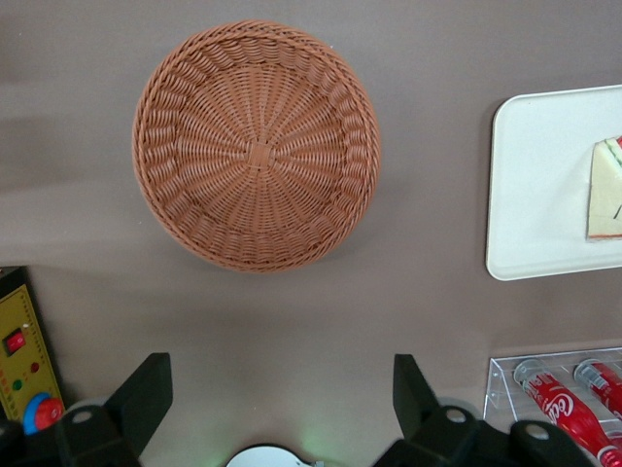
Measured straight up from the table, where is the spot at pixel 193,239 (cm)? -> roughly 5.0cm
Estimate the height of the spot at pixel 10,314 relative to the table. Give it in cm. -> roughly 5.1cm
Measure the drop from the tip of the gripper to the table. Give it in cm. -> roughly 37.3cm
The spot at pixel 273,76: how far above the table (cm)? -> roughly 1.5cm
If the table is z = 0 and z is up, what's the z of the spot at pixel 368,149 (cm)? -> roughly 5.8cm
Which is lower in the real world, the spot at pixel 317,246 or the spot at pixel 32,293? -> the spot at pixel 32,293
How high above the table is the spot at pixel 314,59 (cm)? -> roughly 5.1cm
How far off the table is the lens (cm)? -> roughly 51.1cm
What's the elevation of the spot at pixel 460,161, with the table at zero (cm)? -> roughly 0.0cm
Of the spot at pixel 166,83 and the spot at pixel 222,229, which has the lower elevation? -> the spot at pixel 222,229
